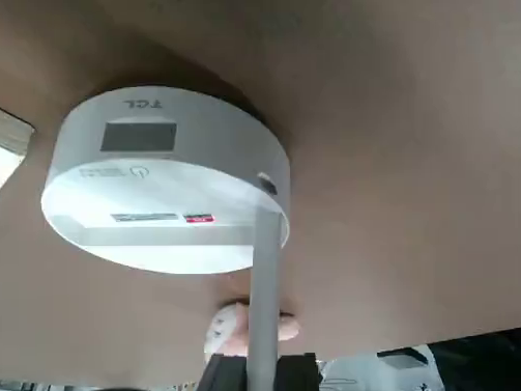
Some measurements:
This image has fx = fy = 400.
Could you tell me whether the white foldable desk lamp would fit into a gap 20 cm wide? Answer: yes
